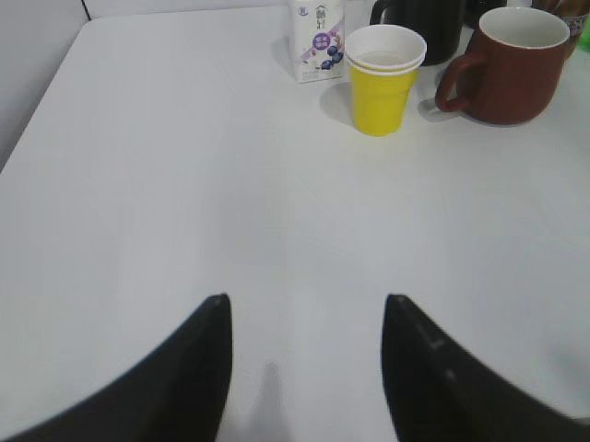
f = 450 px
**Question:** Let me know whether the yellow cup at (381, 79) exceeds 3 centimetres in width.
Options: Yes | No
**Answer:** Yes

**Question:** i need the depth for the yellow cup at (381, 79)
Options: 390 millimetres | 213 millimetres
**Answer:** 390 millimetres

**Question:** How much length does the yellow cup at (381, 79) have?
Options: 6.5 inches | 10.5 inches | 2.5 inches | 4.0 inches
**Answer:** 4.0 inches

